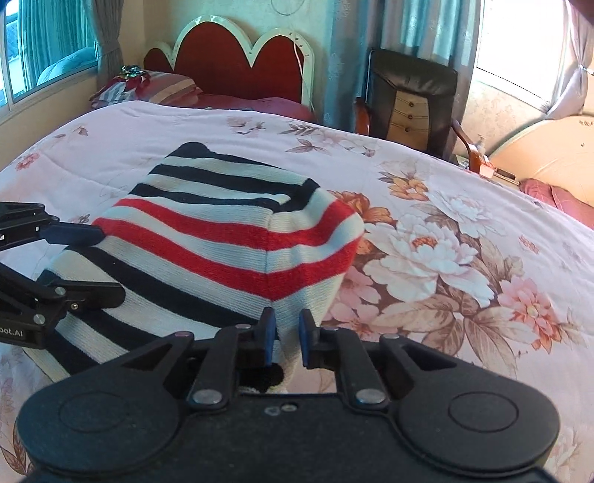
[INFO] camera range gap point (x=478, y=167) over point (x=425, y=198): 59 centimeters
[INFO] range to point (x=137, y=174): 37 centimeters
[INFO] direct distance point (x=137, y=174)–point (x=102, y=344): 33 centimeters
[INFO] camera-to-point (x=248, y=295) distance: 17 centimeters
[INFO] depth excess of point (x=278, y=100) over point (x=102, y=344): 135 centimeters
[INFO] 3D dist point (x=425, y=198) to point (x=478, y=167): 89 centimeters
